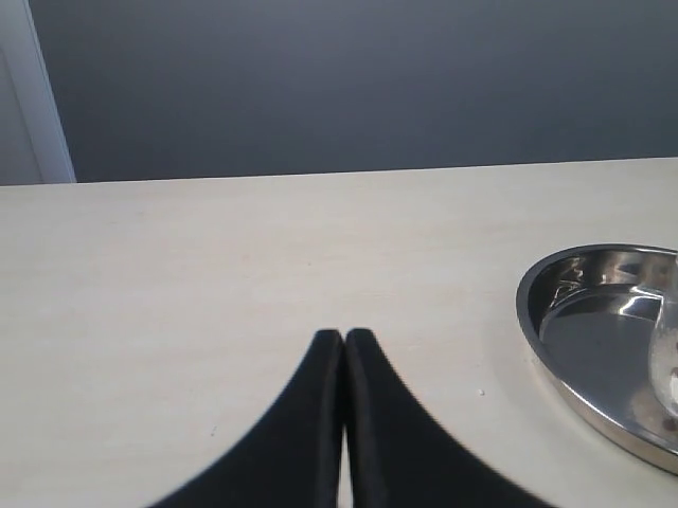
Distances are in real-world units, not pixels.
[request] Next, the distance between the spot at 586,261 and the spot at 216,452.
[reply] 32.3 centimeters.
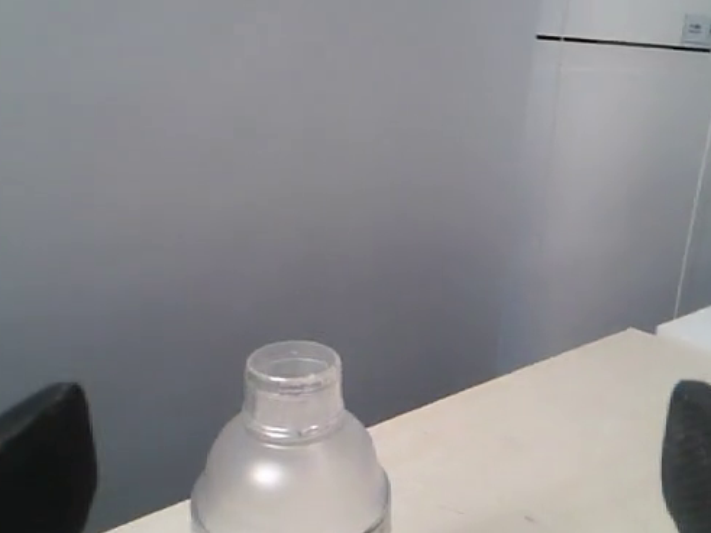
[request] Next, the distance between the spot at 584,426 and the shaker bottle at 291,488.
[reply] 49.3 centimeters.
